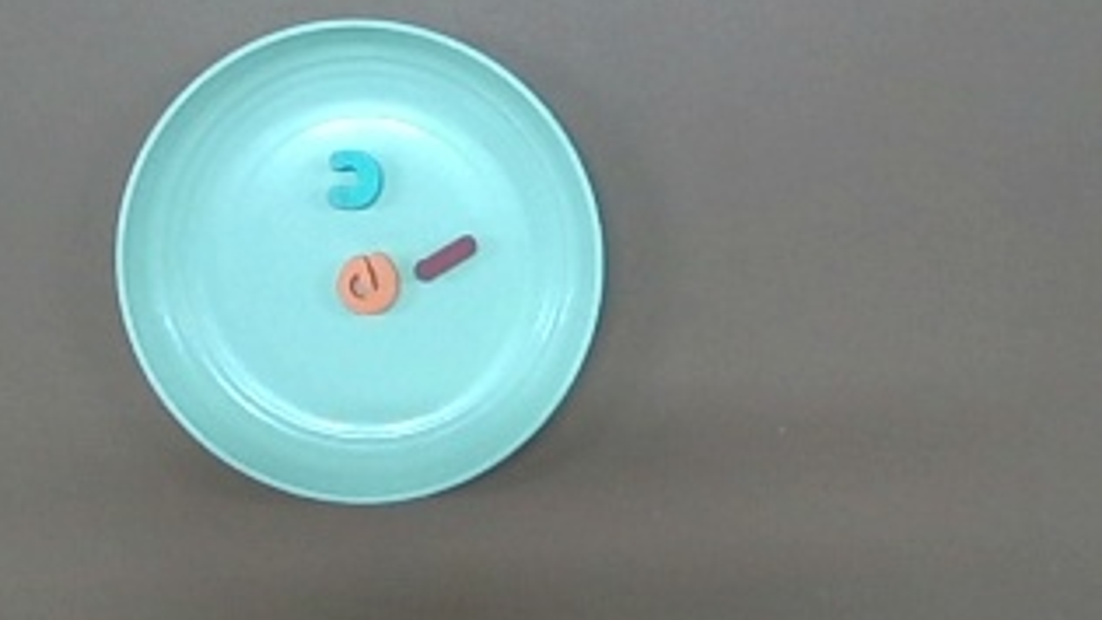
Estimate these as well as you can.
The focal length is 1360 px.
The plate at column 344, row 380 — how wide is it in reality (mm)?

about 196 mm

Estimate how far from the lens the plate at column 344, row 380 is. I need it in mm.

about 572 mm

